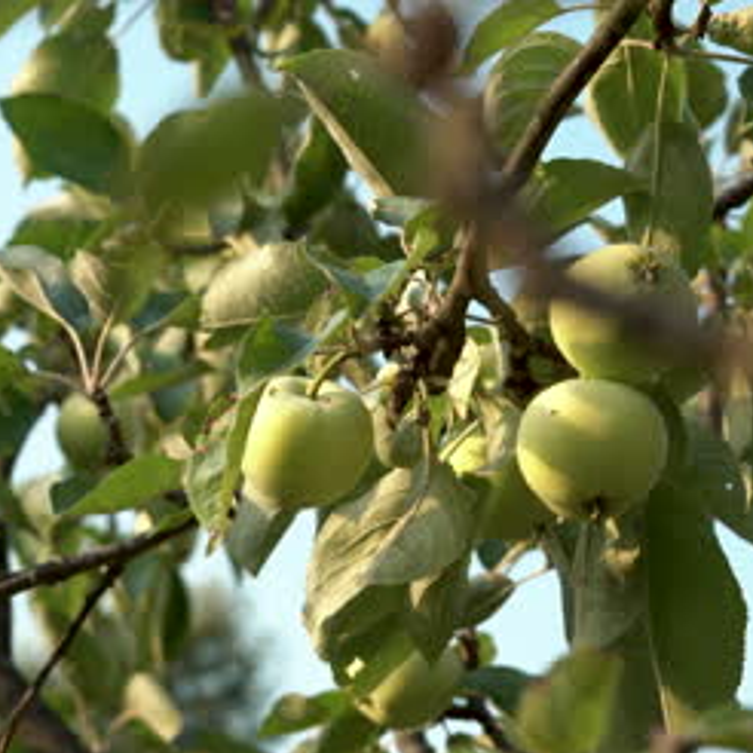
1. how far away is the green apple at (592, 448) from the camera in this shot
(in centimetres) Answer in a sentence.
Looking through the camera, the green apple at (592, 448) is about 95.4 cm away.
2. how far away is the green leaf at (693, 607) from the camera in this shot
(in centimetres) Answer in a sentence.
Looking through the camera, the green leaf at (693, 607) is about 103.0 cm away.
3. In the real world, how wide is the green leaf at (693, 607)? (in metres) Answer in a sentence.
The true width of the green leaf at (693, 607) is 0.037 m.
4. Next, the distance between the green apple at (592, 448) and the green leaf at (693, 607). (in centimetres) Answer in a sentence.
The direct distance between the green apple at (592, 448) and the green leaf at (693, 607) works out to 11.2 cm.
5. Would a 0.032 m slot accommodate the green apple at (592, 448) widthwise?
No
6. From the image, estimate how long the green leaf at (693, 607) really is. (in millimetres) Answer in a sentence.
The object referred to as the green leaf at (693, 607) is roughly 91 mm long.
